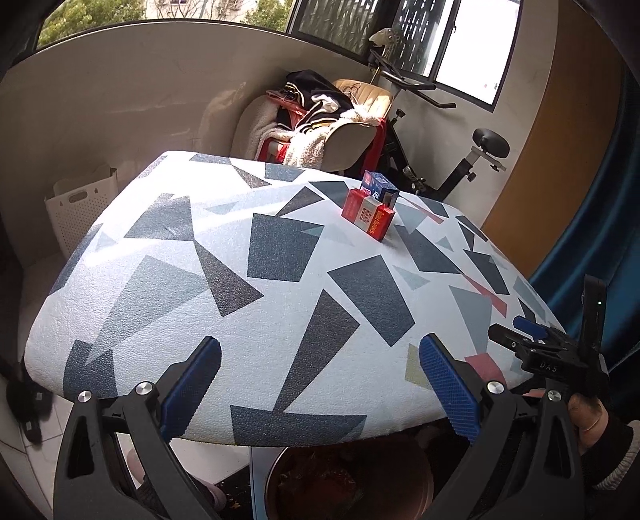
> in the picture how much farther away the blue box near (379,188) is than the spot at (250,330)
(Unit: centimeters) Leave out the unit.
18.9
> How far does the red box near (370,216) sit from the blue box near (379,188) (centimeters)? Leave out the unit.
5.9
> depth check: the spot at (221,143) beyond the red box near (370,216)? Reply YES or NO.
YES
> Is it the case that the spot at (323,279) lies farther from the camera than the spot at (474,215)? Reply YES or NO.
NO
